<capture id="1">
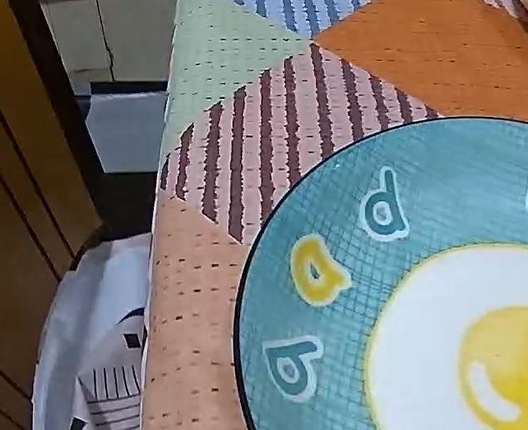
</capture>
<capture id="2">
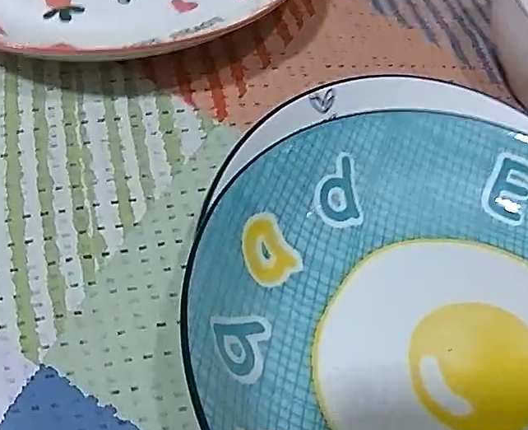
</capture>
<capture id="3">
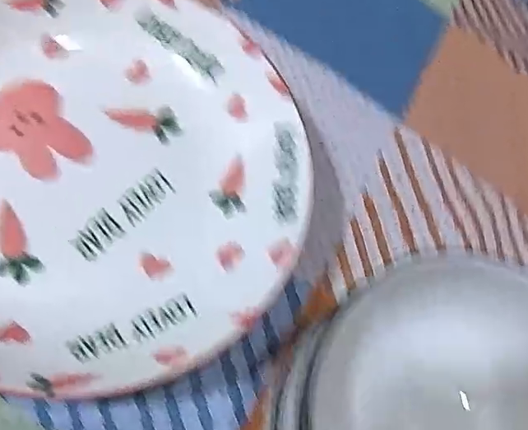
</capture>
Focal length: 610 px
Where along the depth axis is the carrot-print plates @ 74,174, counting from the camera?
26 centimetres
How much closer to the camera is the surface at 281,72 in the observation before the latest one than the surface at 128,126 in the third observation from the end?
114 centimetres
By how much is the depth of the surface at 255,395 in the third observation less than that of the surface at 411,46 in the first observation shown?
6 centimetres
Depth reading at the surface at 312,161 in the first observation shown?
26 centimetres
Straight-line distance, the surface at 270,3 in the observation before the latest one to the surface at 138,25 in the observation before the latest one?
6 centimetres
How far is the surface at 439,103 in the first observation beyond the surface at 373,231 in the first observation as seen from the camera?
7 centimetres
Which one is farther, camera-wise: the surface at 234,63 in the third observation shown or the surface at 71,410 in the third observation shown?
The surface at 234,63 in the third observation shown
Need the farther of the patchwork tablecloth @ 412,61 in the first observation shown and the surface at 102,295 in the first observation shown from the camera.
The surface at 102,295 in the first observation shown
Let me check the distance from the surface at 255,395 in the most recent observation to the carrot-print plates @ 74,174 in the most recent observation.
12 centimetres
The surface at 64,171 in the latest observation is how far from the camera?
25 centimetres
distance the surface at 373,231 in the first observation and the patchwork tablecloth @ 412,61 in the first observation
13 centimetres
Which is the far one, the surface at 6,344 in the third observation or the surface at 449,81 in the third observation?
The surface at 449,81 in the third observation
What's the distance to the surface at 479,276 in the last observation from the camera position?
18 centimetres
